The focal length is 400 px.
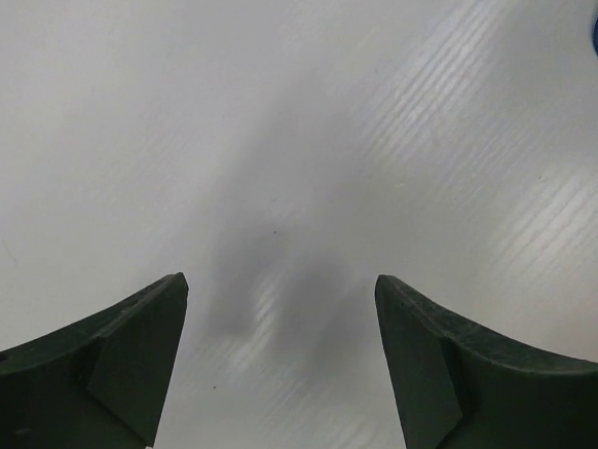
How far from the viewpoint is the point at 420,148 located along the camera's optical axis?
17.0cm

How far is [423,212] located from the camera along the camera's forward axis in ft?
0.562

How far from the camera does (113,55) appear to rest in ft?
0.589

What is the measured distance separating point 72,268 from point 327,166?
127 millimetres

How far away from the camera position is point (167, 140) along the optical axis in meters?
0.179

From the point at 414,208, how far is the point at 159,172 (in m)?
0.113

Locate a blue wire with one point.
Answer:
(597, 36)

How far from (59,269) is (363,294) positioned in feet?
0.465

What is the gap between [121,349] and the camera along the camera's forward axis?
0.094m

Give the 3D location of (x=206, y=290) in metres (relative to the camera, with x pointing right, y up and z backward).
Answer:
(-0.042, -0.030, -0.181)

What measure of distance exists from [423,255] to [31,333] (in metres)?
0.187

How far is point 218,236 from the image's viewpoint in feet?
0.588

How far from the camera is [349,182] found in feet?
0.568

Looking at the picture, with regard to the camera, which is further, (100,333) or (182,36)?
(182,36)

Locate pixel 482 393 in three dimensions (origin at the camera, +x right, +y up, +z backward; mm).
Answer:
(30, -28, -65)

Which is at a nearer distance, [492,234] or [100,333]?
[100,333]

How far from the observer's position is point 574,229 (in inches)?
6.55
